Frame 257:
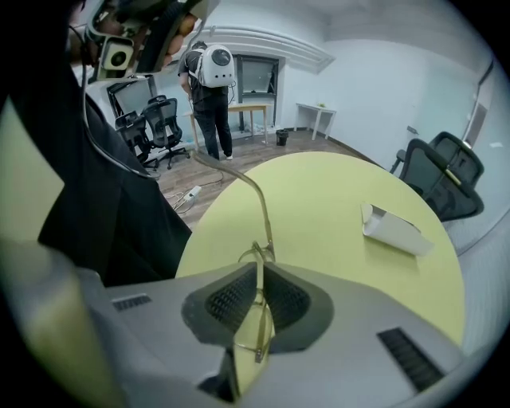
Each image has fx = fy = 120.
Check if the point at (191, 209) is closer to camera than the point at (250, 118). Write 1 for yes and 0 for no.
1

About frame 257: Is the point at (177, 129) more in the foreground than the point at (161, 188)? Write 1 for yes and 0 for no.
0

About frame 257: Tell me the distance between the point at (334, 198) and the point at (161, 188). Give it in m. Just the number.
1.80

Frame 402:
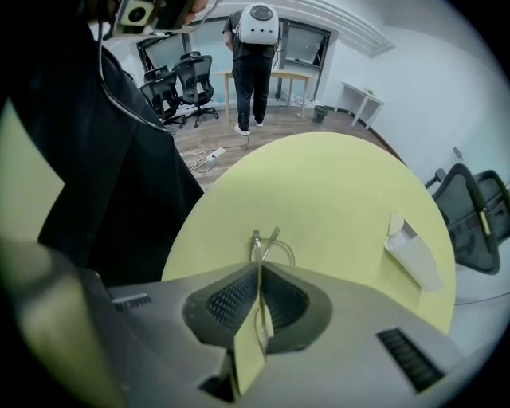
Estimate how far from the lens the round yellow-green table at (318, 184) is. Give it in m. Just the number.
0.20

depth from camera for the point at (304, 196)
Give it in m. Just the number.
0.18

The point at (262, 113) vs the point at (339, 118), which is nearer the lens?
point at (262, 113)

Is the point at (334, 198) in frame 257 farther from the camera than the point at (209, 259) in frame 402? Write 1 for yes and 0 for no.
1

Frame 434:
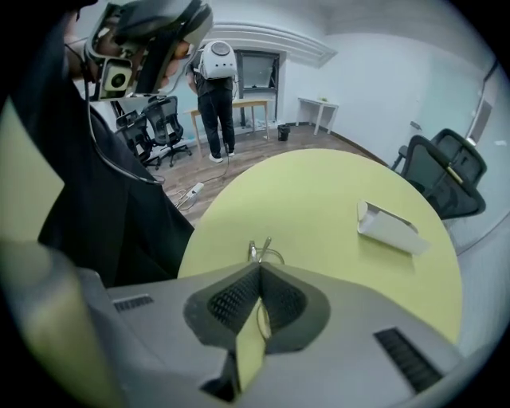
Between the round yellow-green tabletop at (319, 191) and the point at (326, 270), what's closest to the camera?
point at (326, 270)

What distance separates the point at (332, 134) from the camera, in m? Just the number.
2.48

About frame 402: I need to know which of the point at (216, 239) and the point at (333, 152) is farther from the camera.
point at (333, 152)

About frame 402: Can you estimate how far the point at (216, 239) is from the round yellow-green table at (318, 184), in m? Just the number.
0.19

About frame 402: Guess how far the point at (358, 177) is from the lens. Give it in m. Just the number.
0.21

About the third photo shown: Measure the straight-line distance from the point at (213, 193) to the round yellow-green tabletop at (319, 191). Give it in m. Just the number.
1.18

